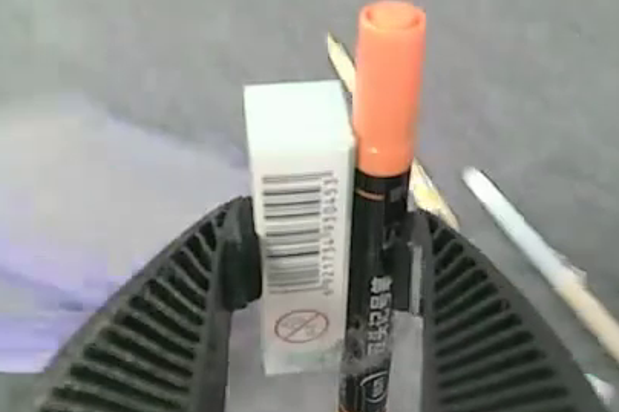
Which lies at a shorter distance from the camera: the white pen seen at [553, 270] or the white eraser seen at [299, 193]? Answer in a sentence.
Of the two, the white pen seen at [553, 270] and the white eraser seen at [299, 193], the one nearest the camera is the white eraser.
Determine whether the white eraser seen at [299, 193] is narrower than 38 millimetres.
yes
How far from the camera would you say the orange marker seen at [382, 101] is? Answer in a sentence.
From the lens, the orange marker seen at [382, 101] is about 111 millimetres away.
